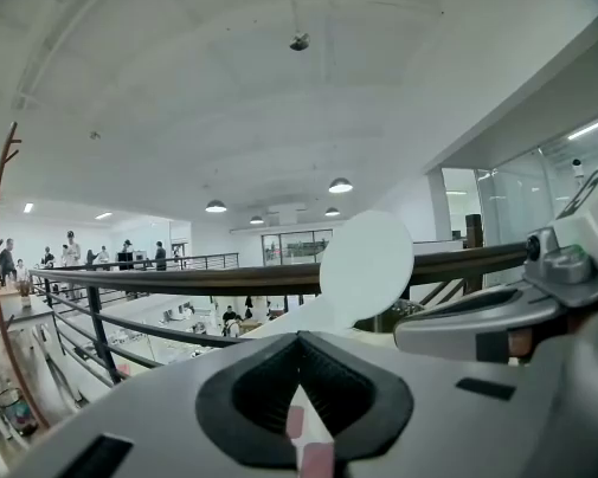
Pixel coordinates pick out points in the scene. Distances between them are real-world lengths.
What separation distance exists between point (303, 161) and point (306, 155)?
8.70 inches

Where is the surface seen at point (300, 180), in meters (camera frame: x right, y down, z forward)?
(0.039, -1.716, 5.105)

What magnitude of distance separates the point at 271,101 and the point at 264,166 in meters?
1.861

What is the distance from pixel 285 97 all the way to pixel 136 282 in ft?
10.816

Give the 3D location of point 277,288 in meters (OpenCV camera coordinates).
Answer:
(-0.055, 0.128, 0.453)

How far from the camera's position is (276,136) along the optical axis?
3.431 meters

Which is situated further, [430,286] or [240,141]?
[240,141]

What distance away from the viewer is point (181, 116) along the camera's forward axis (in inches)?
98.12

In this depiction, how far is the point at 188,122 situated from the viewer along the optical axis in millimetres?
2664

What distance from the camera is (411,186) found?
3216mm

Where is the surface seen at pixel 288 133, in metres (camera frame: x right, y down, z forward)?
(-0.209, -2.170, 3.362)

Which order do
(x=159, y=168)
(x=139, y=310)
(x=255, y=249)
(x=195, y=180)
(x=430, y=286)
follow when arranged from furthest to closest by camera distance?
(x=255, y=249)
(x=195, y=180)
(x=159, y=168)
(x=139, y=310)
(x=430, y=286)

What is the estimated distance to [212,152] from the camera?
11.696ft

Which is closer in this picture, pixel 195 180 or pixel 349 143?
pixel 349 143

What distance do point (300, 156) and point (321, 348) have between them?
4.517 metres

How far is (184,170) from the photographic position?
3.926 meters

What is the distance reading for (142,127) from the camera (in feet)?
7.732

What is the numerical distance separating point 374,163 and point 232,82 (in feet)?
11.902

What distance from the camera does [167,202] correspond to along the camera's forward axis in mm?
4312

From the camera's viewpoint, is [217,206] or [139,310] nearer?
[139,310]

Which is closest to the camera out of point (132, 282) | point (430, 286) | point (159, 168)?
point (132, 282)

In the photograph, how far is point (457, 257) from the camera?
394 mm

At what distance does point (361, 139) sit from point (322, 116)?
43.30 inches
